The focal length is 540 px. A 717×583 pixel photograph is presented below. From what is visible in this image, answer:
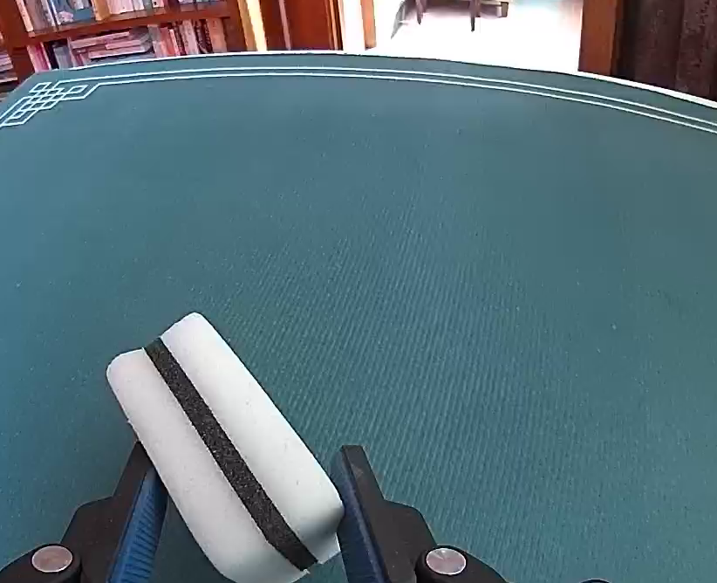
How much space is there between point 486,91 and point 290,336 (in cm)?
22.1

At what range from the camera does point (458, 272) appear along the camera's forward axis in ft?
0.71

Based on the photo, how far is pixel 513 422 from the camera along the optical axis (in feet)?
0.56

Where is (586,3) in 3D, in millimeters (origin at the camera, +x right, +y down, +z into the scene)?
(267, -312, 495)

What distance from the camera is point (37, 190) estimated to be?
0.28 meters

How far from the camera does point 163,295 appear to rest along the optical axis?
21.4 cm

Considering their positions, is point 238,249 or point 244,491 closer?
point 244,491

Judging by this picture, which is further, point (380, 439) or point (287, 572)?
point (380, 439)

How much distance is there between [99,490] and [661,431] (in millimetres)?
195

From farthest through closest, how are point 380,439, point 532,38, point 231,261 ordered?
point 532,38
point 231,261
point 380,439

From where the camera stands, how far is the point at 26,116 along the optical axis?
0.36m

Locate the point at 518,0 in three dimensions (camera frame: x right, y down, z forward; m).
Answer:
(1.175, -1.944, 3.168)

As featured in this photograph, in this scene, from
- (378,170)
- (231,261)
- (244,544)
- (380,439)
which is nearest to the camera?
(244,544)

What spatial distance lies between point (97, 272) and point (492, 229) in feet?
0.59

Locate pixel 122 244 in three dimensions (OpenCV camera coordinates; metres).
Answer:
(-0.112, -0.023, 0.239)

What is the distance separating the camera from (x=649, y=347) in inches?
7.40

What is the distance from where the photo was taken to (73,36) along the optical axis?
4.163 ft

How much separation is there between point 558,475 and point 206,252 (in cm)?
17.0

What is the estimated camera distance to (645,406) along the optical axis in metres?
0.17

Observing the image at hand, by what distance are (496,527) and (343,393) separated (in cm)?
6.9

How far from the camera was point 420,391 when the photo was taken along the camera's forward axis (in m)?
0.18

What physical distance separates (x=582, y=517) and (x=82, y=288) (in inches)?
8.70

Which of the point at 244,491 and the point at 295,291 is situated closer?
the point at 244,491
